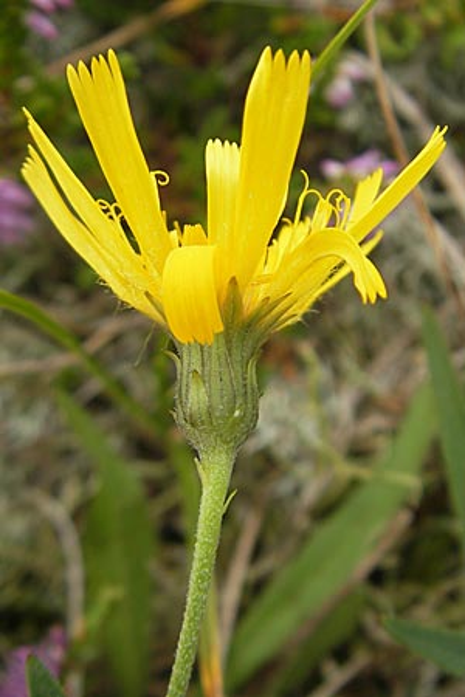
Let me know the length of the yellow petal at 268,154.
Roughly 1.6 cm
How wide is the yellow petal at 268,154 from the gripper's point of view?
Roughly 0.4 cm
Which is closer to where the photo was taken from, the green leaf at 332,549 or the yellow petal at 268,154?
The yellow petal
